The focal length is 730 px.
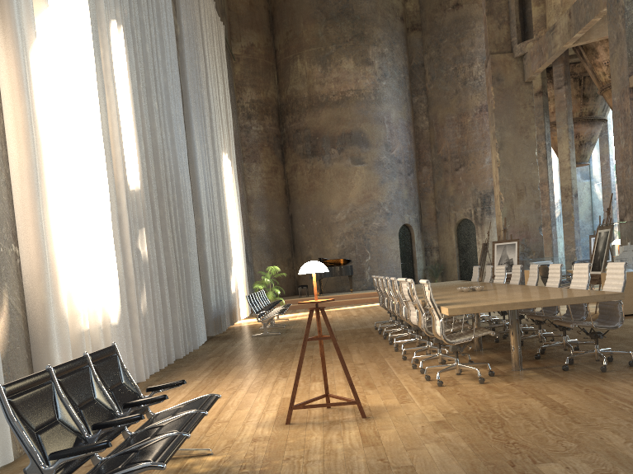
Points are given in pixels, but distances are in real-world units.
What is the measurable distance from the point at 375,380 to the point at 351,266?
683 inches

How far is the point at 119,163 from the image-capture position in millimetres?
8613

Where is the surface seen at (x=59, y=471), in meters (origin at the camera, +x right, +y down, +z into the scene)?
(-1.18, 1.07, 3.26)

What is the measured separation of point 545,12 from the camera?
62.2ft

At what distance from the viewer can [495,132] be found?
19.7 meters

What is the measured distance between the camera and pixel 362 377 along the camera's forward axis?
7730 mm

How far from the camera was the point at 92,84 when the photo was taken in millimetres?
8038

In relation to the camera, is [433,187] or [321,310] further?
[433,187]

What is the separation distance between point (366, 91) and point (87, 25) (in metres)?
19.0

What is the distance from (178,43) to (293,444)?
38.4ft

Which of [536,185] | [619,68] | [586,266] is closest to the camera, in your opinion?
[586,266]

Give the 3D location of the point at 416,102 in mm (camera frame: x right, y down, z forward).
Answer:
(3807, -5057, 28253)

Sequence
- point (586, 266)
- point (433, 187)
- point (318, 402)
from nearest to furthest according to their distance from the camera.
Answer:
1. point (318, 402)
2. point (586, 266)
3. point (433, 187)

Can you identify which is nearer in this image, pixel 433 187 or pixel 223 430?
pixel 223 430

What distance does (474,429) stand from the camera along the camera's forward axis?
4.92 m

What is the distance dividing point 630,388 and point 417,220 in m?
21.7

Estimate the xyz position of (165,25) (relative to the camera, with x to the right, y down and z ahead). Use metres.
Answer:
(-2.52, -3.51, 12.81)

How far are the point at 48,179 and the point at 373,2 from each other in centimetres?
2227

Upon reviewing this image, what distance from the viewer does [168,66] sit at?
12760 millimetres

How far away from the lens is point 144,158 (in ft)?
32.7

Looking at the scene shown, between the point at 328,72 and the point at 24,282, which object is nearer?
the point at 24,282

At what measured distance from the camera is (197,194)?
1466 cm

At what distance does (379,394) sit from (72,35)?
4.61m
